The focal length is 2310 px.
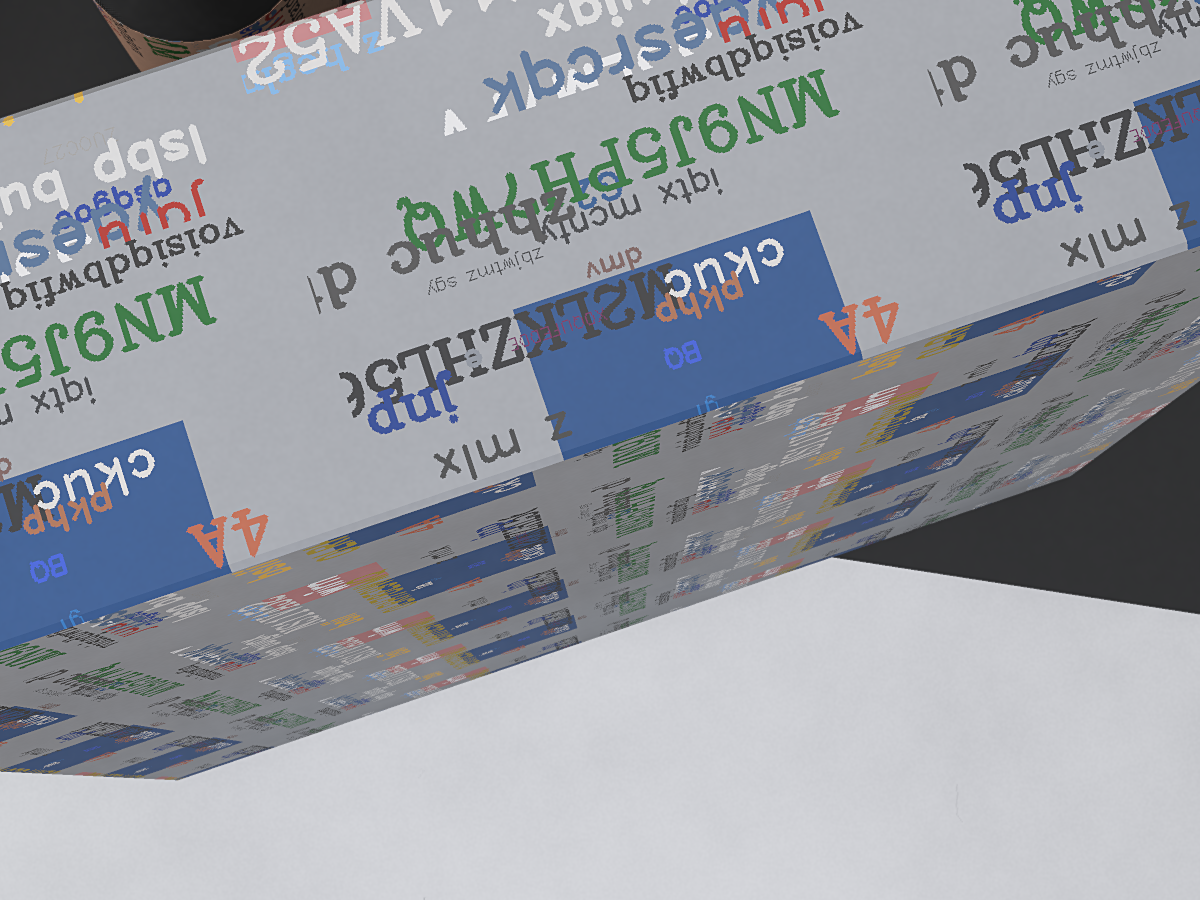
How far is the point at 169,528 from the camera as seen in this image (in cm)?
24.6

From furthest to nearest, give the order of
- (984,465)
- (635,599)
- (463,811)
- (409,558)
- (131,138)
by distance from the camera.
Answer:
(463,811) > (635,599) > (984,465) > (409,558) > (131,138)

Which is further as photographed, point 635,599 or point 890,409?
point 635,599

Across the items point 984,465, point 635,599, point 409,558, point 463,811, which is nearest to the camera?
point 409,558

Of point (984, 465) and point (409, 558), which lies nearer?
point (409, 558)

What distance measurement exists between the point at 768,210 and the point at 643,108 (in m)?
0.02

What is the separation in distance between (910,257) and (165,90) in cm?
8.3

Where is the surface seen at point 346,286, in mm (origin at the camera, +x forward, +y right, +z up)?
(250, -27, 18)

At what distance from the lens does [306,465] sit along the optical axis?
0.25m

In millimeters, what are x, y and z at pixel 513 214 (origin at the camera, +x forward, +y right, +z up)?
(251, -9, 26)

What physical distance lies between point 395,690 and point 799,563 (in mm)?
93

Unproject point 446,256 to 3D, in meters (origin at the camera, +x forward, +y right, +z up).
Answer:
(0.250, -0.017, 0.021)

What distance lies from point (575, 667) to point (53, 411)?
0.28 metres

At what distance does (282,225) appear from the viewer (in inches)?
9.88

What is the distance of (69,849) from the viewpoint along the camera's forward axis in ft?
1.67

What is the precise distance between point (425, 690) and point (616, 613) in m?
0.05

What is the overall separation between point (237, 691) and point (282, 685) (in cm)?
1.6

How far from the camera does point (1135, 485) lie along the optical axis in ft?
1.70

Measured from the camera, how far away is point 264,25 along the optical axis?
474 mm

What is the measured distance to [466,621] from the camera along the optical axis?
38.1 centimetres

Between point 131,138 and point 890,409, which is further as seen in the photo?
point 890,409

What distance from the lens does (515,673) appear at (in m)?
0.51

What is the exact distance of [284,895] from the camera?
50.7 cm
